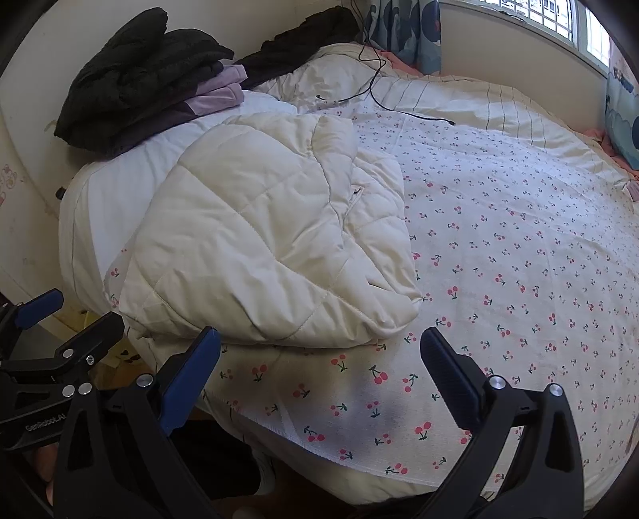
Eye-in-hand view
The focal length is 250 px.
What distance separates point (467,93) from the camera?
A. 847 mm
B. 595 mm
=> B
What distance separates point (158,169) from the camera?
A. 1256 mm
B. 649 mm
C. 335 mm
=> C
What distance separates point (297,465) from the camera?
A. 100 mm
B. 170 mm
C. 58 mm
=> B
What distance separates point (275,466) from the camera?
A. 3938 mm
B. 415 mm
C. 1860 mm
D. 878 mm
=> B
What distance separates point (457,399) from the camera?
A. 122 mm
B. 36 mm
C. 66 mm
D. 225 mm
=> C
